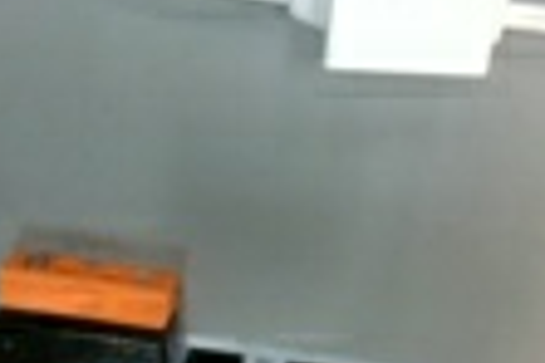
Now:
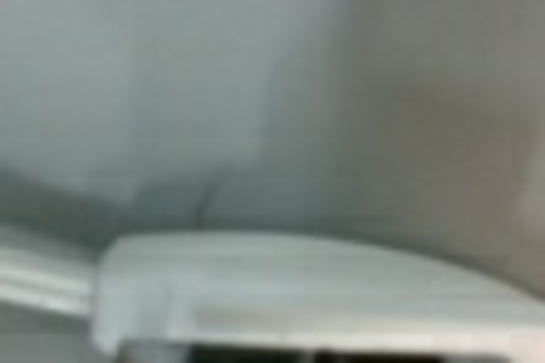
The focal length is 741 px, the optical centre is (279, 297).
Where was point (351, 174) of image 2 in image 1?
out of view
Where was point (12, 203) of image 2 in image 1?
out of view
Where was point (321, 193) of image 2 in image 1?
out of view
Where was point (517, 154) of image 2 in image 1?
out of view
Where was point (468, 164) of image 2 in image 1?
out of view
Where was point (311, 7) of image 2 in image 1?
out of view
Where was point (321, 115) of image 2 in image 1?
out of view
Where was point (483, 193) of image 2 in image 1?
out of view
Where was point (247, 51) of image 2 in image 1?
out of view
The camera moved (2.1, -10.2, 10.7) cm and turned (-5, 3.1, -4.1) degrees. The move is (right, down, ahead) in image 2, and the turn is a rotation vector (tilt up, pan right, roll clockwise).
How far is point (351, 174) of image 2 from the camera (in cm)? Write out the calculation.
Same point in image 1: out of view, so can't triangulate
Depth by eye ≈ 8.9 cm
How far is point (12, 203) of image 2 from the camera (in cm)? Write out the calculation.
Same point in image 1: out of view, so can't triangulate
Depth by eye ≈ 9.5 cm
